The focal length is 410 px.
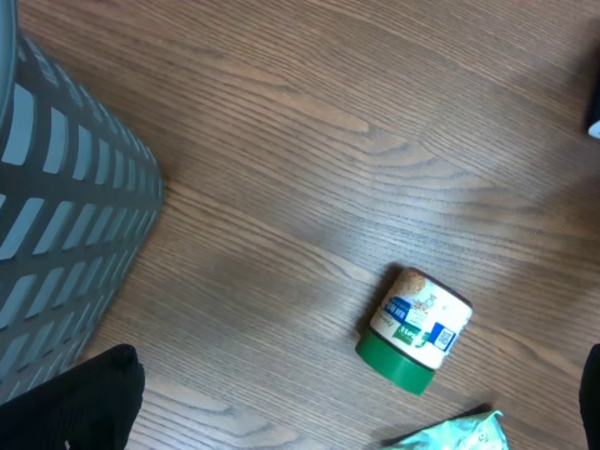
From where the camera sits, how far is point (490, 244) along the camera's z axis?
1.205 ft

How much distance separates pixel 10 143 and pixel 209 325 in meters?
0.261

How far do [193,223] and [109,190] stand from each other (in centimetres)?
15.1

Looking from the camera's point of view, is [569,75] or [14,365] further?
[569,75]

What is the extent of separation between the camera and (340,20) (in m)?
0.373

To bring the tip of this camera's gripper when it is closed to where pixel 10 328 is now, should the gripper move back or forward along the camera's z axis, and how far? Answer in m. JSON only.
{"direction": "forward", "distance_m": 0.096}

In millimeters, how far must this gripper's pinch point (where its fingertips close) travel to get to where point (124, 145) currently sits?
198

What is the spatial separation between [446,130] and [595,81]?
0.527 feet

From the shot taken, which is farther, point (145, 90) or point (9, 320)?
point (145, 90)

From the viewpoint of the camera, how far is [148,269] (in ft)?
1.214

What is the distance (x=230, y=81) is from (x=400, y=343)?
10.55 inches

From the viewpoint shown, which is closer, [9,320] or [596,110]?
[9,320]

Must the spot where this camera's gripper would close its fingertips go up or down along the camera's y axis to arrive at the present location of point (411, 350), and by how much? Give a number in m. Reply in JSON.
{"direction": "down", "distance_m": 0.061}

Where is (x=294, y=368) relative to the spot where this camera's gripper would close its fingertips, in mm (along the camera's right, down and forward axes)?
(-13, 95, 273)

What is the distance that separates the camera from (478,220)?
36.8 cm

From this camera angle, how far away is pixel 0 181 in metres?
0.136

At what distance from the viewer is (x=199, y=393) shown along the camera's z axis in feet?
1.208

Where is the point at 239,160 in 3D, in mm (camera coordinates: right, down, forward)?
(-53, -58, 371)

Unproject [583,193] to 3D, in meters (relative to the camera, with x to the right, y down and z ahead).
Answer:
(0.275, -0.031, 0.367)

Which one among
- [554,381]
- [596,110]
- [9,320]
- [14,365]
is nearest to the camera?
[554,381]

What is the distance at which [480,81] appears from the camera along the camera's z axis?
37.0 centimetres

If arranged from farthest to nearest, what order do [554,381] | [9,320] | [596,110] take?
[596,110] → [9,320] → [554,381]

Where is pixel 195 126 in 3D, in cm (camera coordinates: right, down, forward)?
(-9.2, -8.7, 37.2)

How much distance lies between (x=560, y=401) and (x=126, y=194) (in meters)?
0.234

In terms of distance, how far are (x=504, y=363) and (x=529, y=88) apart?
0.869ft

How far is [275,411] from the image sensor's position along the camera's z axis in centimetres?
36.7

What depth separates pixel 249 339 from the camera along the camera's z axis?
1.208ft
